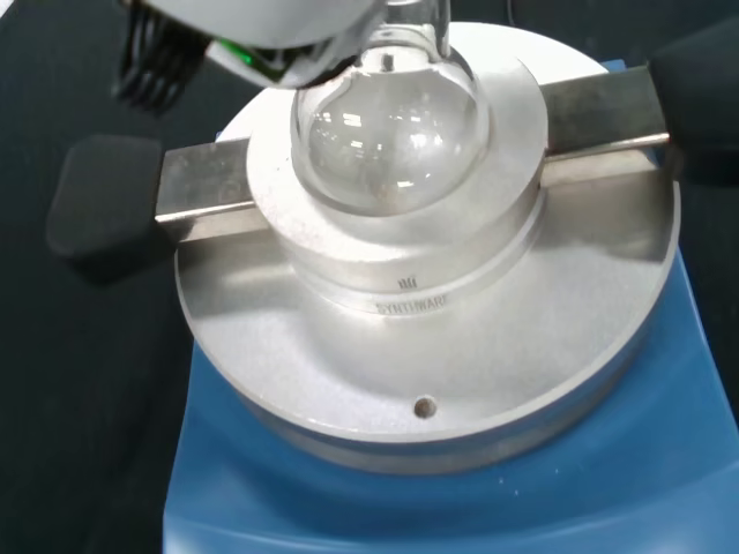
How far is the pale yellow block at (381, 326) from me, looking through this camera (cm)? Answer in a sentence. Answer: There isn't a pale yellow block in this view.
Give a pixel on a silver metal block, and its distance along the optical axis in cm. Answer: (462, 346), 18.4 cm
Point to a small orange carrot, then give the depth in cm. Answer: I can't see the small orange carrot here.
